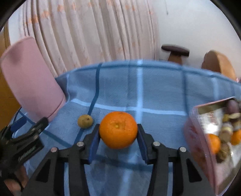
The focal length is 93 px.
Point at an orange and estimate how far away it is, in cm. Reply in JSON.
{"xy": [118, 129], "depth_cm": 9.2}
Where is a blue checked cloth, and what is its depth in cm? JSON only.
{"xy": [158, 93], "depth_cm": 17.6}
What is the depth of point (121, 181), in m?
0.088
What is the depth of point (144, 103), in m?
0.181
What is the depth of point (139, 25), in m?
1.199
